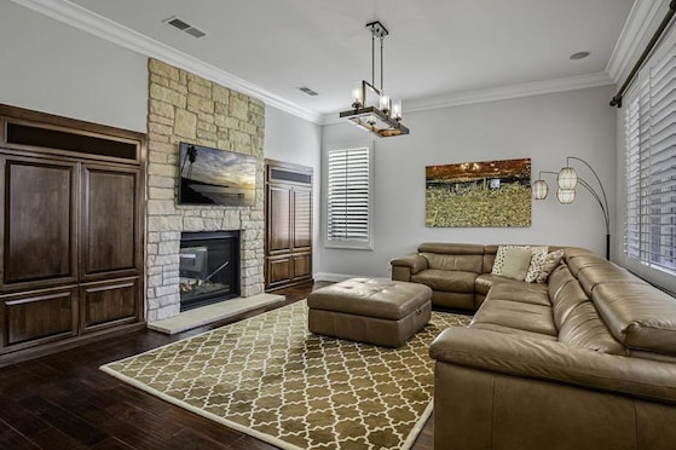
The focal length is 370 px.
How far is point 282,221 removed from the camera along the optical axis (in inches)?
248

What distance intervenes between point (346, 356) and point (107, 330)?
252 cm

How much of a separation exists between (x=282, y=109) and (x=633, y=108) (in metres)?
4.78

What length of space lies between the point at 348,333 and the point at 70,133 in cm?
328

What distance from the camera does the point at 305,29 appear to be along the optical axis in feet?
12.6

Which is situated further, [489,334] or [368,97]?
[368,97]

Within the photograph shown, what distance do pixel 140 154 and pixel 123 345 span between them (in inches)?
79.6

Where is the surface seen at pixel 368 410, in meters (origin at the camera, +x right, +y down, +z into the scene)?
(0.20, 1.19, 2.41)

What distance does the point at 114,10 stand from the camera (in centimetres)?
355

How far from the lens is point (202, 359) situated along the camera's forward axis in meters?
3.27

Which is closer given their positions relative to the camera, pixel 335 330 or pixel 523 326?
pixel 523 326

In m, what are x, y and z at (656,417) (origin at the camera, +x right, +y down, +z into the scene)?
(1.16, 0.70, 1.34)

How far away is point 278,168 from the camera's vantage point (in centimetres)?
619

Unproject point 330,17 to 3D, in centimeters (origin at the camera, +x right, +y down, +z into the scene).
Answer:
(-7, -201, 358)

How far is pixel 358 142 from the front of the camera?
22.3ft

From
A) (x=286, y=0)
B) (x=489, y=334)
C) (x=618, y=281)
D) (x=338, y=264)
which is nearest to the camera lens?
(x=489, y=334)

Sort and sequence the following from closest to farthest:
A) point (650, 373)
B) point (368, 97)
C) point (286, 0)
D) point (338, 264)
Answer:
point (650, 373)
point (286, 0)
point (368, 97)
point (338, 264)

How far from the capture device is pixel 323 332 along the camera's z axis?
3.81 metres

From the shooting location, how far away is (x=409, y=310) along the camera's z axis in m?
3.63

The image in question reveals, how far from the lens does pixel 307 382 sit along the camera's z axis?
2.80 m

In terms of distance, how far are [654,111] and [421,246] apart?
3.43m

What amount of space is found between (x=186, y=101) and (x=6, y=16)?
1.76 meters

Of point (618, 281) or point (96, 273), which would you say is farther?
point (96, 273)
